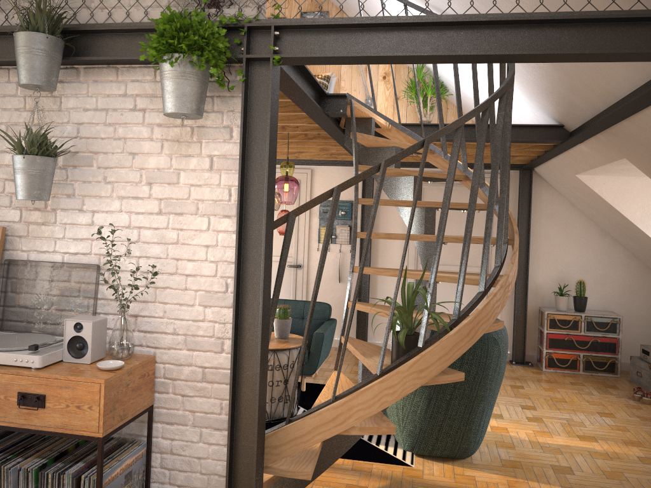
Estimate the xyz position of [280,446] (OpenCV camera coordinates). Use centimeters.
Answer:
(-22, 108, 270)

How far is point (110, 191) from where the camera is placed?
2.75 m

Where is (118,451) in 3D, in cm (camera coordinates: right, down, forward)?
(-93, 104, 253)

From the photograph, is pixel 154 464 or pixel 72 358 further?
pixel 154 464

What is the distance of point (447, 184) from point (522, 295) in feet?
14.6

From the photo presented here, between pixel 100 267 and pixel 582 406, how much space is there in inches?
179

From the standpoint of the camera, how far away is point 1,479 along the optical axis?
2346 mm

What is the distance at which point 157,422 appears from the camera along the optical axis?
2.69 m

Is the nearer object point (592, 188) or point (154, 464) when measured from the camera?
point (154, 464)

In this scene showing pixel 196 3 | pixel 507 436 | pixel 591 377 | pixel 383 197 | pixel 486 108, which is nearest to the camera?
pixel 196 3

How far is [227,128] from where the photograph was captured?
264 cm

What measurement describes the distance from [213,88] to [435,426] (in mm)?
2679

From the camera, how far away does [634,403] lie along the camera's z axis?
5.40 meters

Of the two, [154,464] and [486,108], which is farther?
[486,108]

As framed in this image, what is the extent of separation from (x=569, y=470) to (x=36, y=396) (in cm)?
338

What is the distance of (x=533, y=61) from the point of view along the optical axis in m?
2.41

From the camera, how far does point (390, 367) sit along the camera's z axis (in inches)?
108

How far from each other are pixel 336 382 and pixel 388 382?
0.25 meters

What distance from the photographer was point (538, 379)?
616 cm

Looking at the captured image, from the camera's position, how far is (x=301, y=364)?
2.74 meters

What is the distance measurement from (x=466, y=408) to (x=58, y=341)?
2.61 metres

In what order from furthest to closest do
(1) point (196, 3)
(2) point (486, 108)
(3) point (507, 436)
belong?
(3) point (507, 436), (2) point (486, 108), (1) point (196, 3)

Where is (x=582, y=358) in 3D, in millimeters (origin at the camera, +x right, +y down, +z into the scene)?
(2926, 1582, 6424)
